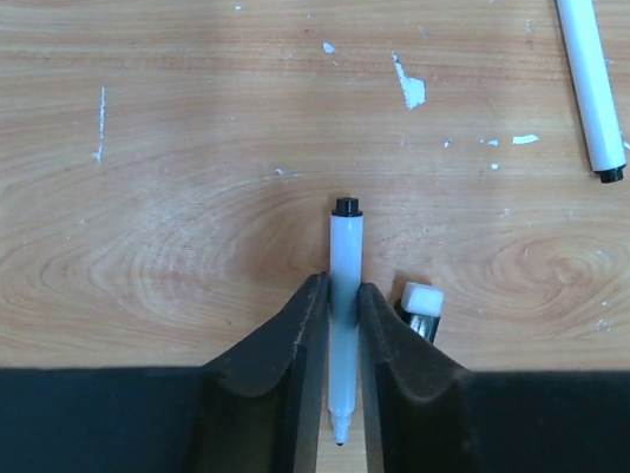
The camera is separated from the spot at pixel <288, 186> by 5.7 in.
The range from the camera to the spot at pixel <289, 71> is 5.5 in.
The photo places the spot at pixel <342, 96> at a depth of 5.6 in.
